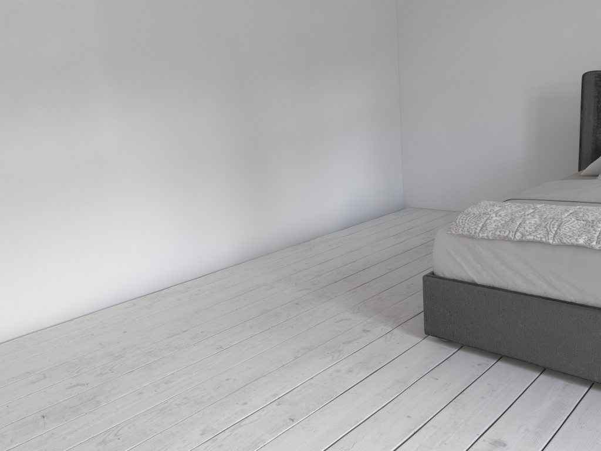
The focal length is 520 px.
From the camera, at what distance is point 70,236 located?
3.00 meters

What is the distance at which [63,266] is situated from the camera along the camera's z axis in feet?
9.79

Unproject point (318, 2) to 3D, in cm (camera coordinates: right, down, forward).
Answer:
(15, -179, 422)

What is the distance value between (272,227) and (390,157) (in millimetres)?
1658

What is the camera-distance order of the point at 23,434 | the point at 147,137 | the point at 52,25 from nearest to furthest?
the point at 23,434
the point at 52,25
the point at 147,137

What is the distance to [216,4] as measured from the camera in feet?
11.6

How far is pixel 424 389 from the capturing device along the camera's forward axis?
198 cm

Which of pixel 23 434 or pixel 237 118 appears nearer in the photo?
pixel 23 434

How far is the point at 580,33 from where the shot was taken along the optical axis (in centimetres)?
391

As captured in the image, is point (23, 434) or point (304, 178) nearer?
point (23, 434)

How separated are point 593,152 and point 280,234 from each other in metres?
2.32

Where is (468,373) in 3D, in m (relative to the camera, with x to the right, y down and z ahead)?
(0.67, 0.60, 2.08)

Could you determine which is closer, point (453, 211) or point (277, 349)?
point (277, 349)

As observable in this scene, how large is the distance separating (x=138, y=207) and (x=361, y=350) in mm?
1736

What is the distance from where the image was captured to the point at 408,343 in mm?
2366

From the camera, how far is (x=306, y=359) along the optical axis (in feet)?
7.51

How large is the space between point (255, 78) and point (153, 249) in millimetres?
1454

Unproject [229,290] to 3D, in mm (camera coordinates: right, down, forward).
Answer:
(-448, 418, 3267)

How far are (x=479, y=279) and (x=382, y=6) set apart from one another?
3.48m

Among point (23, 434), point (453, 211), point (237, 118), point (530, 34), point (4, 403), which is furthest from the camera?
point (453, 211)

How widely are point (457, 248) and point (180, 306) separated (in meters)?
1.66

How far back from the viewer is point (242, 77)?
3751 millimetres

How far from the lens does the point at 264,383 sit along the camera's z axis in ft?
6.94
